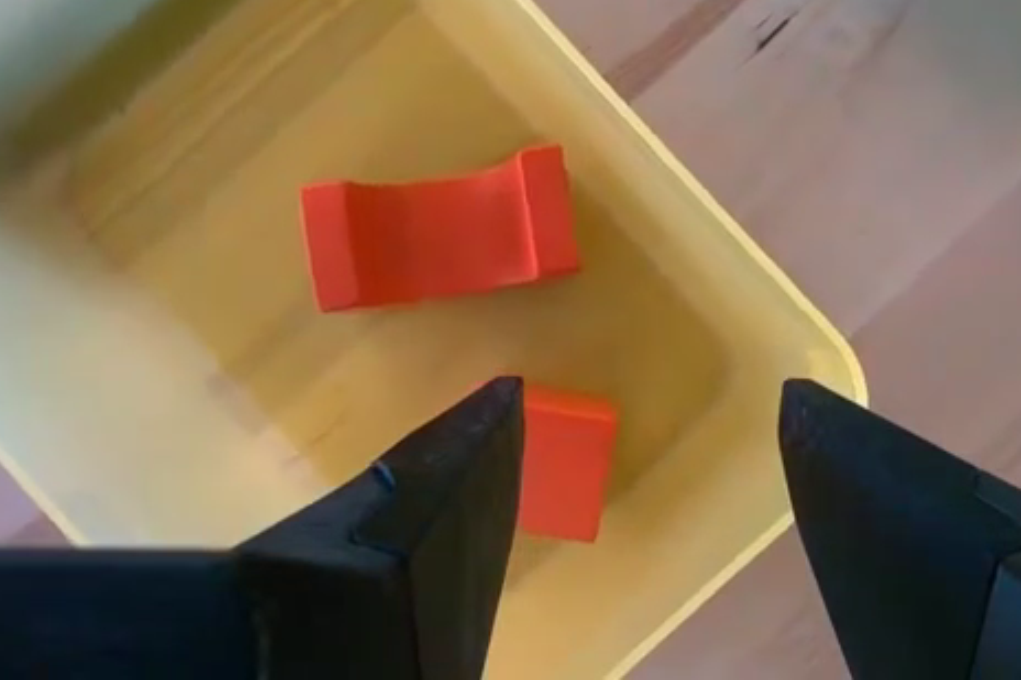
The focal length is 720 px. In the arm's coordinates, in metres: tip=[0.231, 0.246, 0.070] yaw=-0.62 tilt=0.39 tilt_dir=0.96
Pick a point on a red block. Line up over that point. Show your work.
Red block: at (445, 238)
Going straight down, the gripper lands at: (638, 374)
Offset right in the image: about -0.047 m
Offset up in the image: about 0.034 m
Image right, in the arm's axes = (cos(yaw), sin(yaw)) = (cos(-0.62), sin(-0.62)) = (0.814, -0.581)
Image up, in the arm's axes = (-sin(yaw), cos(yaw)) = (0.581, 0.814)
Move = offset right * image right + offset up * image up = -0.047 * (0.814, -0.581) + 0.034 * (0.581, 0.814) = (-0.019, 0.055) m
Target = tip + move = (0.231, 0.246) + (-0.019, 0.055) = (0.212, 0.301) m
Length of the move = sqrt((-0.019)^2 + 0.055^2) = 0.058 m
Lined up to begin with (within 0.02 m)? 0.058 >= 0.02, so no
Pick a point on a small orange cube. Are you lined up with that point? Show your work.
Small orange cube: at (566, 461)
Going straight down, the gripper lands at: (638, 374)
Offset right in the image: about -0.017 m
Offset up in the image: about -0.017 m
Image right, in the arm's axes = (cos(yaw), sin(yaw)) = (cos(-0.62), sin(-0.62)) = (0.814, -0.581)
Image up, in the arm's axes = (-sin(yaw), cos(yaw)) = (0.581, 0.814)
Move = offset right * image right + offset up * image up = -0.017 * (0.814, -0.581) + (-0.017) * (0.581, 0.814) = (-0.024, -0.004) m
Target = tip + move = (0.231, 0.246) + (-0.024, -0.004) = (0.207, 0.242) m
Length of the move = sqrt((-0.024)^2 + (-0.004)^2) = 0.024 m
Lined up (within 0.02 m)? 0.024 >= 0.02, so no
